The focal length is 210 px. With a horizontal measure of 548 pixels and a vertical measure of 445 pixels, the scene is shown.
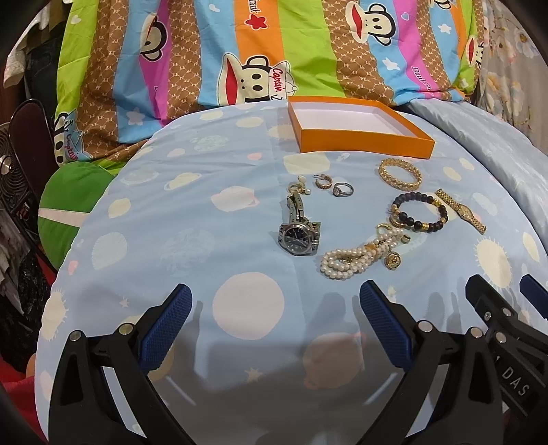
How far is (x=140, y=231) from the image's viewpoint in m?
0.177

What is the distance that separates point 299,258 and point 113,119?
612 mm

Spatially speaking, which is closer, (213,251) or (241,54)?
(213,251)

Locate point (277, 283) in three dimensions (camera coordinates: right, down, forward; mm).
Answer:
(3, 42, 138)

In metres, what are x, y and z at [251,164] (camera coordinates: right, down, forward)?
(-0.026, -0.068, 0.241)

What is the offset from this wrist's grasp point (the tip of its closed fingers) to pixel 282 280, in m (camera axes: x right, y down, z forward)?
(0.006, 0.005, 0.009)

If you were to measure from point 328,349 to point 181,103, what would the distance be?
2.067ft

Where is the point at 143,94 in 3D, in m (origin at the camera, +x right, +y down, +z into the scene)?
(-0.386, -0.377, 0.450)

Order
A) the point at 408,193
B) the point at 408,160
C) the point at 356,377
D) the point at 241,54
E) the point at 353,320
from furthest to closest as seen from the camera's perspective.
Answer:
1. the point at 241,54
2. the point at 408,160
3. the point at 408,193
4. the point at 353,320
5. the point at 356,377

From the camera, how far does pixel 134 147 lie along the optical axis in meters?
0.475

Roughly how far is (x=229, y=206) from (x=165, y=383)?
0.515ft

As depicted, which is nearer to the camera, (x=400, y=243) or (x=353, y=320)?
(x=353, y=320)

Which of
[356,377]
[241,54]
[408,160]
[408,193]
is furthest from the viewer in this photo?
[241,54]

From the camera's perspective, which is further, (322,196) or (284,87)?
(284,87)

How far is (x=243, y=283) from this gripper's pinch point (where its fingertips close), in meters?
0.023

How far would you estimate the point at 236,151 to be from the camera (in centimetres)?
26.8

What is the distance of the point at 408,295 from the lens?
0.120 metres

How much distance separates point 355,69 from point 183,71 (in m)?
0.512

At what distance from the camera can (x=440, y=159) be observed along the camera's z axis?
25.2cm

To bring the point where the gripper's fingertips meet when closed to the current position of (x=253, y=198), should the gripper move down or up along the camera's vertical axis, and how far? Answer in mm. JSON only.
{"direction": "up", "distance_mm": 58}

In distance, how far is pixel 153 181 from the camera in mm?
236

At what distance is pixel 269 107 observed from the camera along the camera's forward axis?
40.5cm

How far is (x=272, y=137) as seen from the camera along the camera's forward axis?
0.294 meters

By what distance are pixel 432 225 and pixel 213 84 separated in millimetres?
585

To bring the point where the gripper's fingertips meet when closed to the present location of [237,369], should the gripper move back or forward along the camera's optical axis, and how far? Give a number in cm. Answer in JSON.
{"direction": "back", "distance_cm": 3.2}

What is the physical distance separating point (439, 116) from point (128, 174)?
655mm

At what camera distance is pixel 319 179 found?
0.214m
